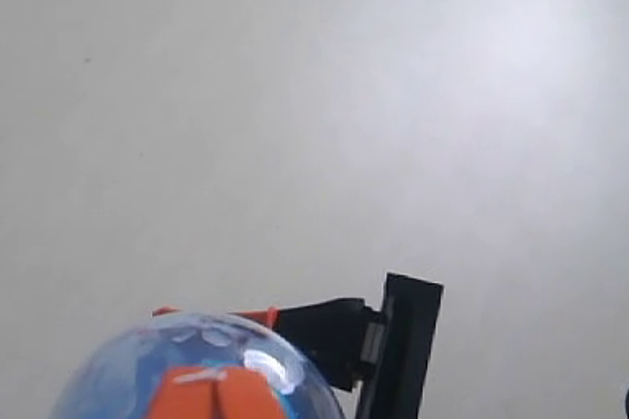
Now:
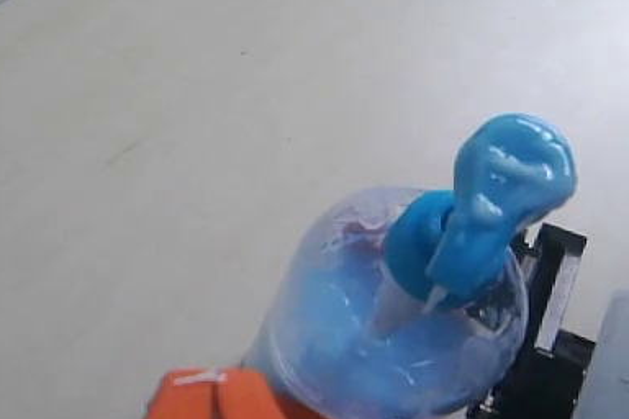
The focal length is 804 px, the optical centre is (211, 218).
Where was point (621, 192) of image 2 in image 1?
[493, 196]
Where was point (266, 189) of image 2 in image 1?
[115, 207]
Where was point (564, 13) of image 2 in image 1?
[430, 11]
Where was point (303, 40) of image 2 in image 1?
[156, 42]
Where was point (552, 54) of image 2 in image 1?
[419, 54]
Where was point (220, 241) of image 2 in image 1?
[62, 269]
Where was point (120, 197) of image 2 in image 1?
out of view
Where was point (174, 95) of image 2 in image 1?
[9, 106]
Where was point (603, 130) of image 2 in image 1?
[473, 131]
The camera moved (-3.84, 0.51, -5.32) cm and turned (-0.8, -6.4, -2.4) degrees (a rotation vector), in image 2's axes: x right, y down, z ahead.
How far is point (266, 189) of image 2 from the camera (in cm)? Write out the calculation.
Same point in image 1: (115, 207)
Lens distortion: small
Without the rotation = (115, 207) rotated by (0.8, 6.4, 2.4) degrees = (206, 194)
Disparity in x = 206 - 266 = -60 px
Pixels from centre = 206 - 211 = -5 px
Depth = (focal length · move right - pixels from centre · move ahead) / disparity = (804 · (-3.84) - (-5) · (-5.32)) / (-60) = (-3087.36 - 26.6) / (-60) = -3113.96 / (-60) = 51.9 cm
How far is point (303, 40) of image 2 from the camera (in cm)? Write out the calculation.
Same point in image 1: (156, 42)
Lens distortion: small
Without the rotation = (156, 42) rotated by (0.8, 6.4, 2.4) degrees = (254, 30)
Disparity in x = 254 - 303 = -49 px
Pixels from centre = 254 - 211 = 43 px
Depth = (focal length · move right - pixels from centre · move ahead) / disparity = (804 · (-3.84) - 43 · (-5.32)) / (-49) = (-3087.36 - (-228.76)) / (-49) = -2858.6 / (-49) = 58.3 cm
